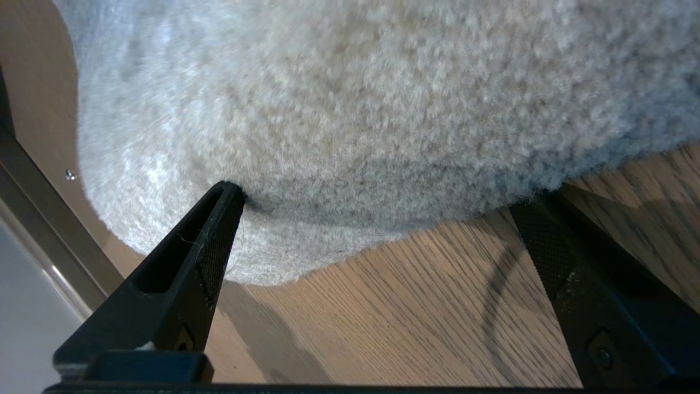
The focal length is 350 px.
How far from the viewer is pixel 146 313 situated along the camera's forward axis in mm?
68
